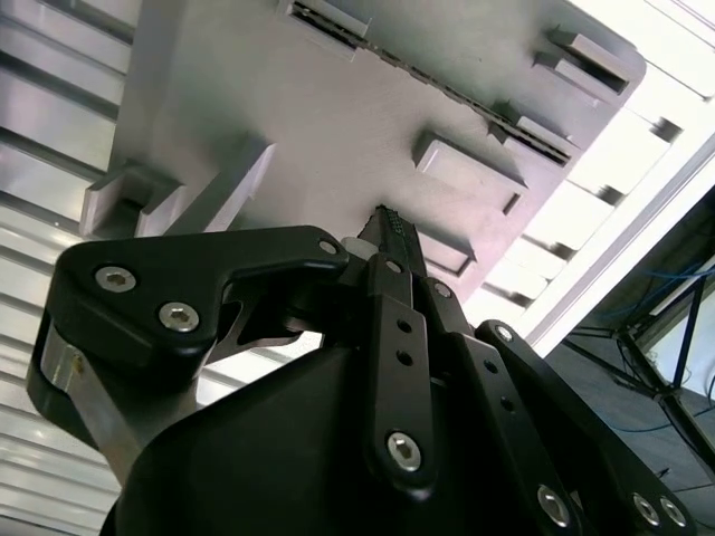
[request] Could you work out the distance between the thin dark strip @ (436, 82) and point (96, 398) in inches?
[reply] 7.3
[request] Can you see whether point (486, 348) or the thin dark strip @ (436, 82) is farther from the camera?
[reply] thin dark strip @ (436, 82)
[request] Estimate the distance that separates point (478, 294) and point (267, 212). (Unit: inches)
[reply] 5.4
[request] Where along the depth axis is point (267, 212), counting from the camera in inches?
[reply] 9.6
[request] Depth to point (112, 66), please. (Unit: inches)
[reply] 8.5
